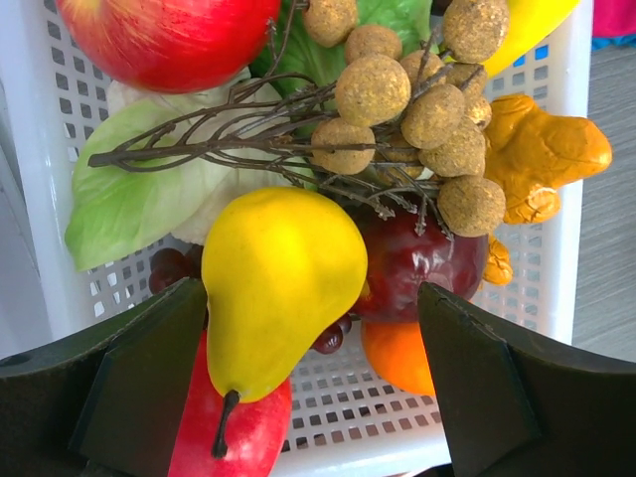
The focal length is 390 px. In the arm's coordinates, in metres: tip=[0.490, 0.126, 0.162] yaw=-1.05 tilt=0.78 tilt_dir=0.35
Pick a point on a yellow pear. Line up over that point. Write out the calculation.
Yellow pear: at (283, 278)
Where the gripper would land: (310, 288)
Offset right in the image ≈ -0.011 m
Offset up in the image ≈ 0.005 m
Image right, in the arm's axes = (cos(yaw), sin(yaw)) = (cos(-1.05), sin(-1.05)) = (0.498, -0.867)
Image up, in the arm's axes = (-sin(yaw), cos(yaw)) = (0.867, 0.498)
Move = offset right × image right + offset up × image up = -0.011 × (0.498, -0.867) + 0.005 × (0.867, 0.498) = (-0.001, 0.012) m
Goal = tip + move = (0.490, 0.126) + (-0.001, 0.012) = (0.489, 0.138) m
Distance to move = √((-0.001)² + 0.012²) = 0.012 m
Already lined up (within 0.02 m)? 0.012 < 0.02, so yes
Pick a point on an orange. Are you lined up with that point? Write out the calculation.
Orange: at (402, 358)
Where the gripper would land: (310, 288)
Offset right in the image ≈ 0.066 m
Offset up in the image ≈ -0.062 m
Image right, in the arm's axes = (cos(yaw), sin(yaw)) = (cos(-1.05), sin(-1.05)) = (0.498, -0.867)
Image up, in the arm's axes = (-sin(yaw), cos(yaw)) = (0.867, 0.498)
Move = offset right × image right + offset up × image up = 0.066 × (0.498, -0.867) + (-0.062) × (0.867, 0.498) = (-0.021, -0.088) m
Goal = tip + move = (0.490, 0.126) + (-0.021, -0.088) = (0.469, 0.038) m
Distance to move = √((-0.021)² + (-0.088)²) = 0.090 m
Lined up (within 0.02 m)? 0.090 ≥ 0.02, so no
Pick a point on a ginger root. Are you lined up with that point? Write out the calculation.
Ginger root: at (542, 154)
Where the gripper would land: (310, 288)
Offset right in the image ≈ 0.119 m
Offset up in the image ≈ 0.054 m
Image right, in the arm's axes = (cos(yaw), sin(yaw)) = (cos(-1.05), sin(-1.05)) = (0.498, -0.867)
Image up, in the arm's axes = (-sin(yaw), cos(yaw)) = (0.867, 0.498)
Move = offset right × image right + offset up × image up = 0.119 × (0.498, -0.867) + 0.054 × (0.867, 0.498) = (0.106, -0.076) m
Goal = tip + move = (0.490, 0.126) + (0.106, -0.076) = (0.596, 0.050) m
Distance to move = √(0.106² + (-0.076)²) = 0.130 m
Lined up (within 0.02 m)? 0.130 ≥ 0.02, so no
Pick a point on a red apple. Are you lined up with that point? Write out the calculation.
Red apple: at (234, 437)
Where the gripper would land: (310, 288)
Offset right in the image ≈ -0.031 m
Offset up in the image ≈ -0.060 m
Image right, in the arm's axes = (cos(yaw), sin(yaw)) = (cos(-1.05), sin(-1.05)) = (0.498, -0.867)
Image up, in the arm's axes = (-sin(yaw), cos(yaw)) = (0.867, 0.498)
Move = offset right × image right + offset up × image up = -0.031 × (0.498, -0.867) + (-0.060) × (0.867, 0.498) = (-0.067, -0.003) m
Goal = tip + move = (0.490, 0.126) + (-0.067, -0.003) = (0.423, 0.123) m
Distance to move = √((-0.067)² + (-0.003)²) = 0.067 m
Lined up (within 0.02 m)? 0.067 ≥ 0.02, so no
